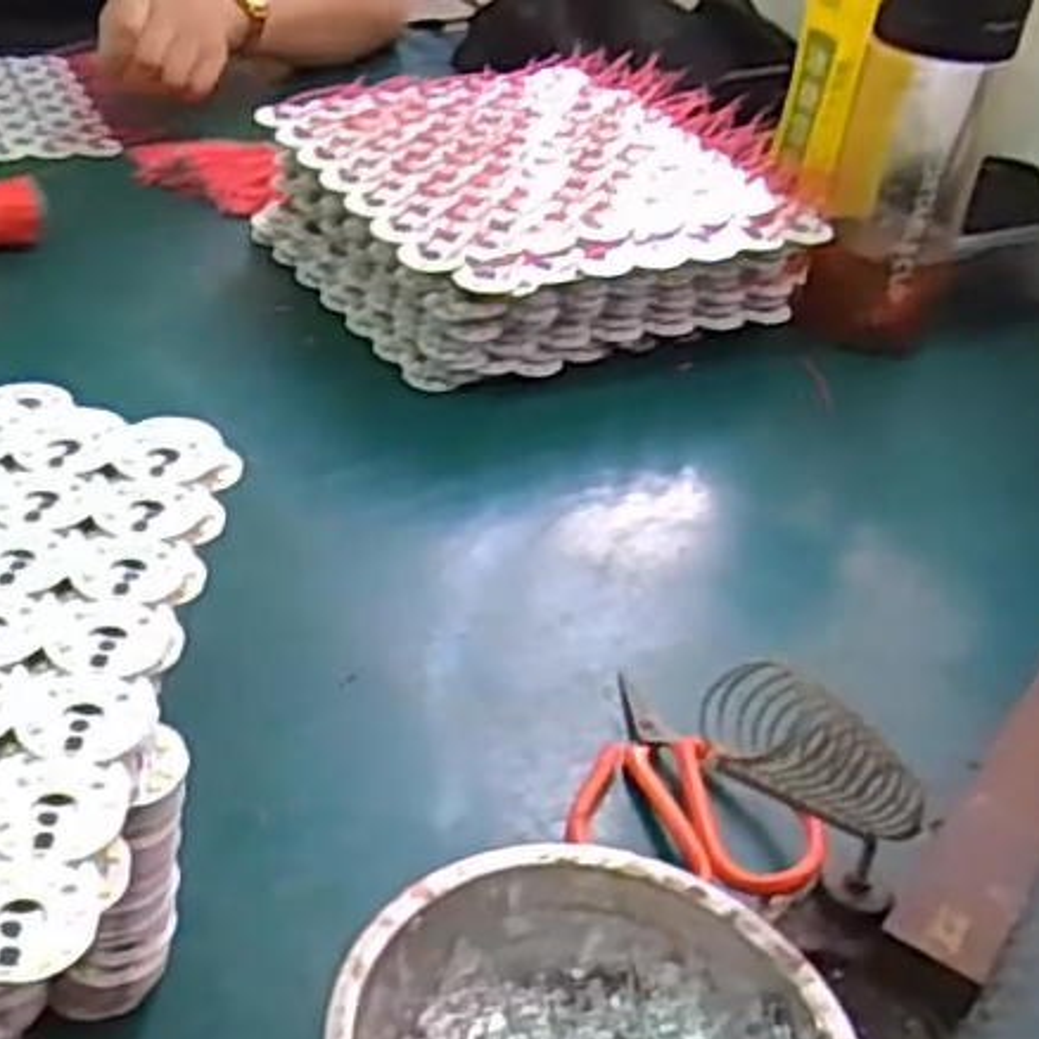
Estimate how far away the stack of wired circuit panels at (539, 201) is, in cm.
76.5
